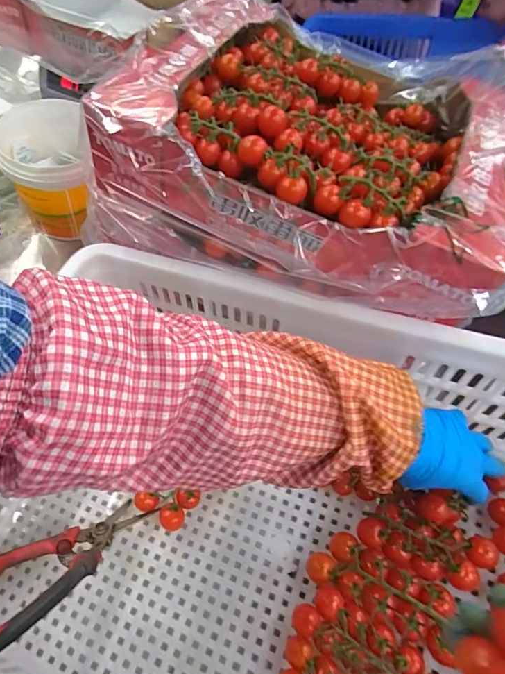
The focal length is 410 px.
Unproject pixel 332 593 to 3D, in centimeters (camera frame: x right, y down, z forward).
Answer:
(6.9, 23.3, 38.1)

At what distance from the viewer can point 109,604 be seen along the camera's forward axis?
390 millimetres

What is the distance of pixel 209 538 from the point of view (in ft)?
1.407

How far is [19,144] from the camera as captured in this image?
0.602 m

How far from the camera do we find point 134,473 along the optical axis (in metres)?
0.252

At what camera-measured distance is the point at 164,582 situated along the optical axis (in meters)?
0.404

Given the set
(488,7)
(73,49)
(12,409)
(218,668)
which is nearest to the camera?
(12,409)

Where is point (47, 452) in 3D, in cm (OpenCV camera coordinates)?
(-9.1, 5.1, 17.0)

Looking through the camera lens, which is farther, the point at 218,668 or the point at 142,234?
the point at 142,234

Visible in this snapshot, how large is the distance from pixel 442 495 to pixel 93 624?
0.357 m

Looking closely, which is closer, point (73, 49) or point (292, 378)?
point (292, 378)

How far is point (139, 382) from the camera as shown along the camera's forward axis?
210mm

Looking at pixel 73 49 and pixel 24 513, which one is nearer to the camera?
pixel 24 513

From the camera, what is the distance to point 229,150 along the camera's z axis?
1.280 ft

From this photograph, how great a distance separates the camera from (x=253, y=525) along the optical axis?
1.436 ft

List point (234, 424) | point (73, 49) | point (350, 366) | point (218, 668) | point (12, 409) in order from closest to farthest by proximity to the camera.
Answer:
point (12, 409) → point (234, 424) → point (350, 366) → point (218, 668) → point (73, 49)

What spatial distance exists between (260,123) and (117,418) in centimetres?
33.6

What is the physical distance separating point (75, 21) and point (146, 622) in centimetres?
85.5

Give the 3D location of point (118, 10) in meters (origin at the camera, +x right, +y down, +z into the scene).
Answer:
(-0.283, -0.676, 0.816)

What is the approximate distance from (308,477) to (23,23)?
85.0 centimetres

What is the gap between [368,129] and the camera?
0.446m

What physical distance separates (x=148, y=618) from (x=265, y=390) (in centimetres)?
29.6

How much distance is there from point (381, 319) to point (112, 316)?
0.274 meters
